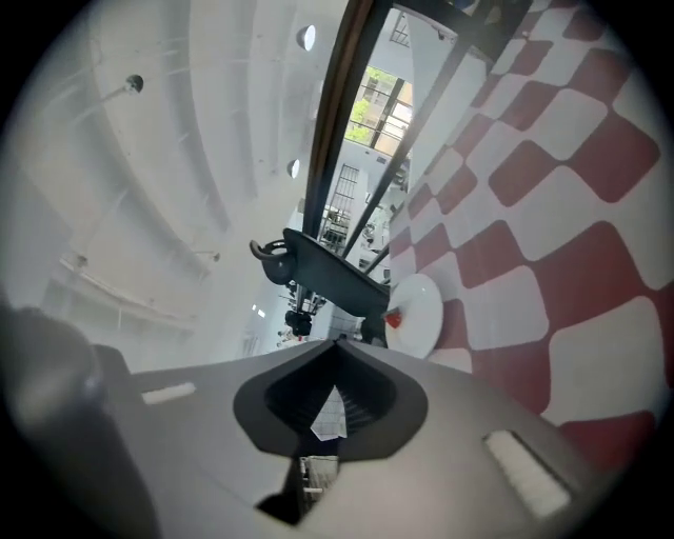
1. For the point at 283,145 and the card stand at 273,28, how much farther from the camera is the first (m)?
No card stand in view
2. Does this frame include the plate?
Yes
